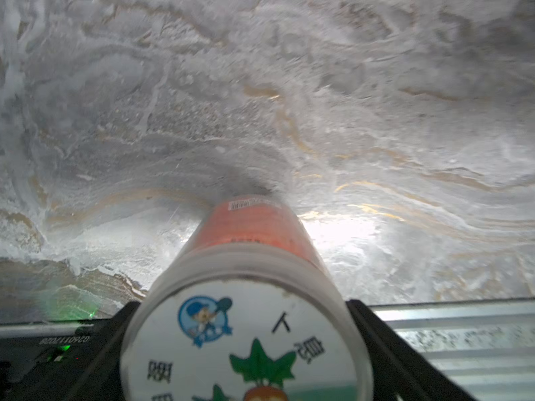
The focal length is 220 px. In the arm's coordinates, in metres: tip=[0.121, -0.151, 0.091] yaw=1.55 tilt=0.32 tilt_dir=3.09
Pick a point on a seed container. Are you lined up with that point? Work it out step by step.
Seed container: at (240, 347)
Where the gripper would land: (244, 315)
Offset right in the image ≈ -0.001 m
Offset up in the image ≈ 0.016 m, ignoring height (the point only appears below the landing spot because of the viewpoint)
Image right, in the arm's axes = (cos(yaw), sin(yaw)) = (cos(1.55), sin(1.55)) = (0.021, 1.000)
Image up, in the arm's axes = (-sin(yaw), cos(yaw)) = (-1.000, 0.021)
Move = offset right × image right + offset up × image up = -0.001 × (0.021, 1.000) + 0.016 × (-1.000, 0.021) = (-0.016, -0.001) m
New position = tip + move = (0.121, -0.151) + (-0.016, -0.001) = (0.105, -0.152) m
Length of the move = √((-0.016)² + (-0.001)²) = 0.016 m
Lined up (within 0.02 m)? 0.016 < 0.02, so yes
